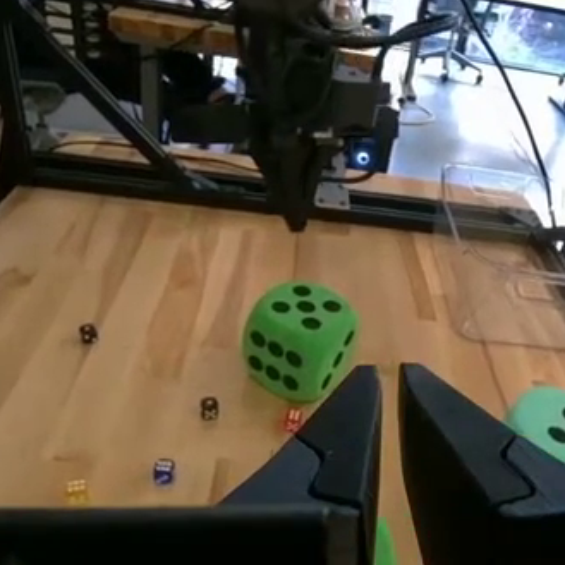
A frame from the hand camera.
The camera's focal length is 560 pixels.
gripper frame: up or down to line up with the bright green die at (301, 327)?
down
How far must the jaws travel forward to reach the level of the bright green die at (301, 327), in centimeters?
34 cm
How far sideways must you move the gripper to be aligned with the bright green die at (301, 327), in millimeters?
48 mm left
